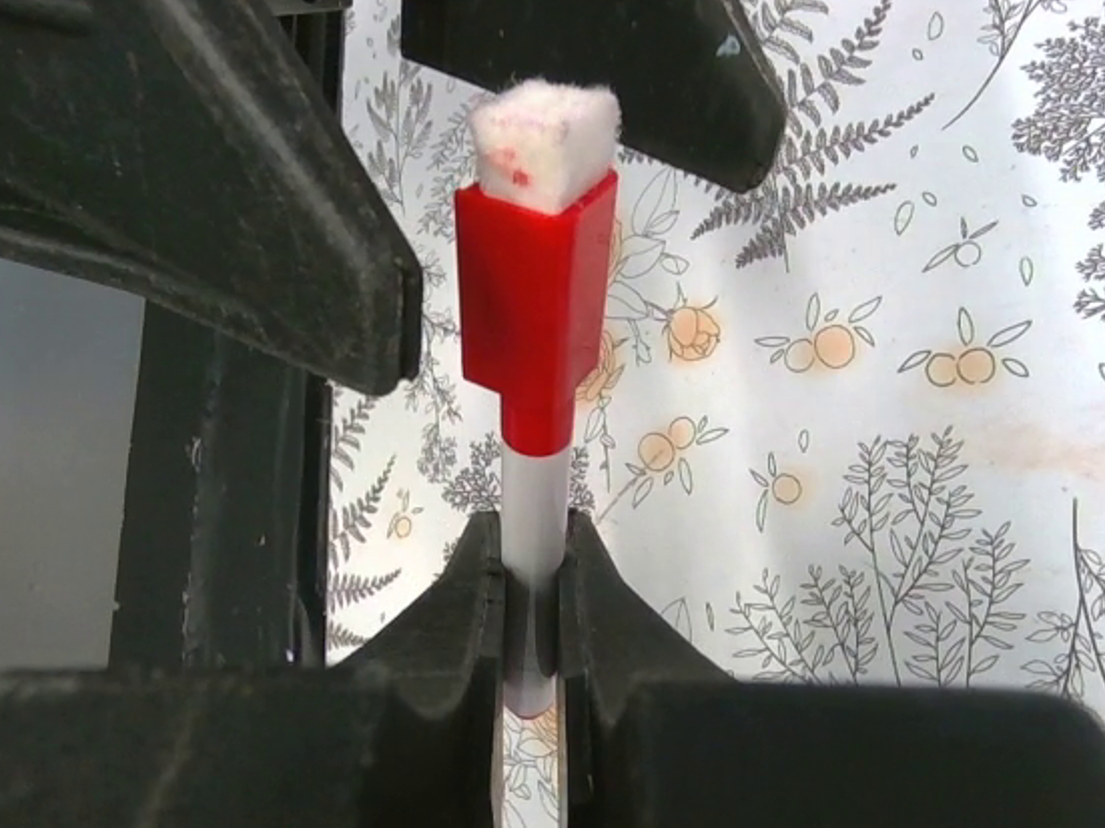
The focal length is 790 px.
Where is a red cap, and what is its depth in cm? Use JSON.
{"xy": [532, 267], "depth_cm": 7.5}
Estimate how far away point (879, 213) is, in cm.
22.6
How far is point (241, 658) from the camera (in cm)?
32.1
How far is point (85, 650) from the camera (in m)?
0.377
